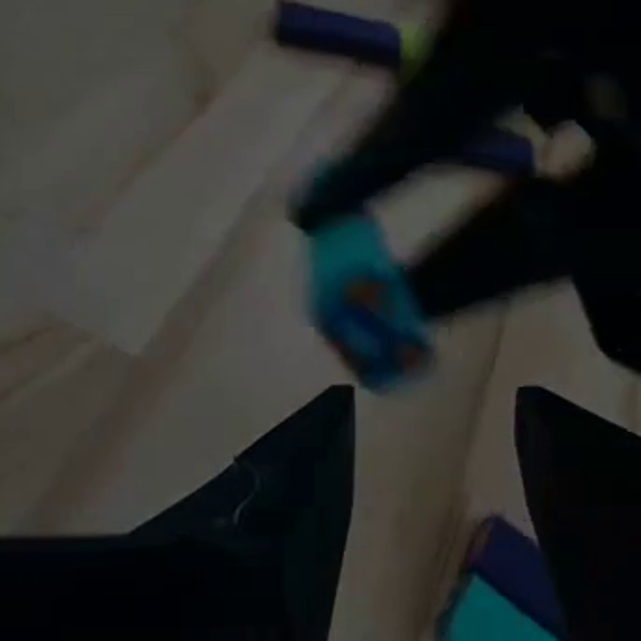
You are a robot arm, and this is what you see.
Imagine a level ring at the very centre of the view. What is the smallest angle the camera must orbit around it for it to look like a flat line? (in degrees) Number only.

58

